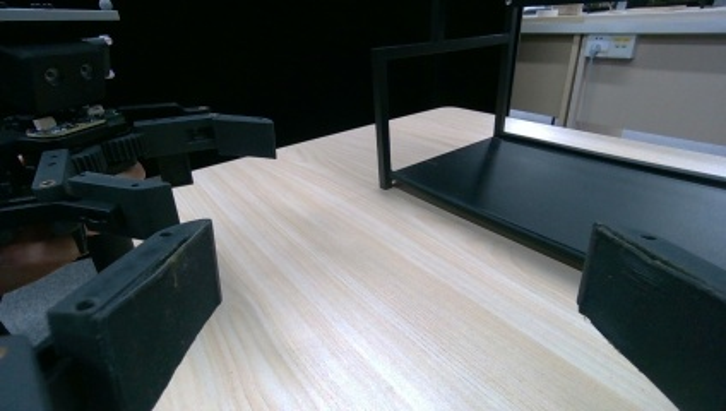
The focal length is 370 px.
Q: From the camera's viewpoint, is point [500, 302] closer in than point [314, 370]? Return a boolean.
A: False
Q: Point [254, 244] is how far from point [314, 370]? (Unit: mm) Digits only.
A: 145
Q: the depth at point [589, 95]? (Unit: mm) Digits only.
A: 1455
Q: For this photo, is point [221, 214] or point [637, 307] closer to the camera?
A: point [637, 307]
